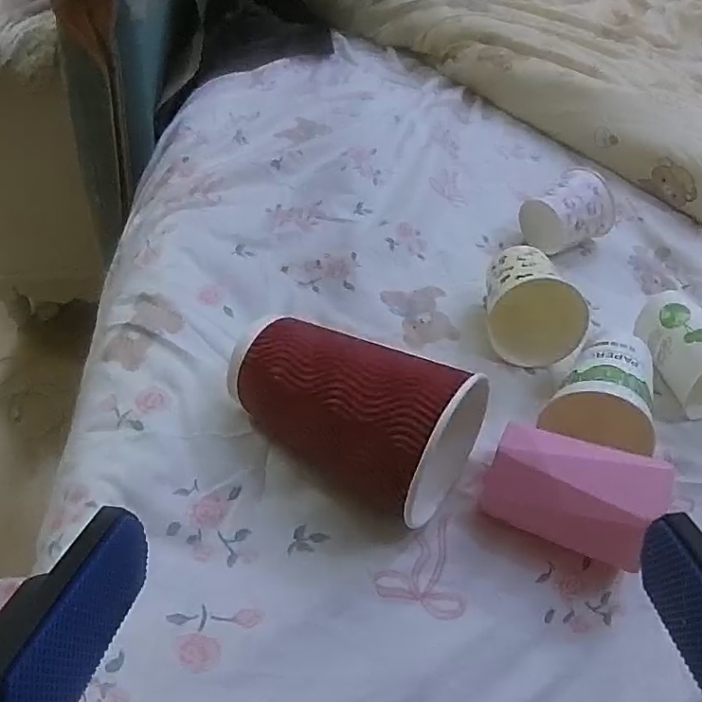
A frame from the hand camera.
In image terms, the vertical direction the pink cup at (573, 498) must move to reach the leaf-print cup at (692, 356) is up.
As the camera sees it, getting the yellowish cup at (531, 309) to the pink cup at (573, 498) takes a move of 0.0 centimetres right, 10.1 centimetres down and 9.8 centimetres back.
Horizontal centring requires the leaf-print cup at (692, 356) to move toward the left.
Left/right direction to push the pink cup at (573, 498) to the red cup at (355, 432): left.
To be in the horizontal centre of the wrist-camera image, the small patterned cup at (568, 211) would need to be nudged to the left.
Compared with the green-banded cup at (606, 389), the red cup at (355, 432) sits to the left in the photo.
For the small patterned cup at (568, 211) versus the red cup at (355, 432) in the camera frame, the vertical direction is up.
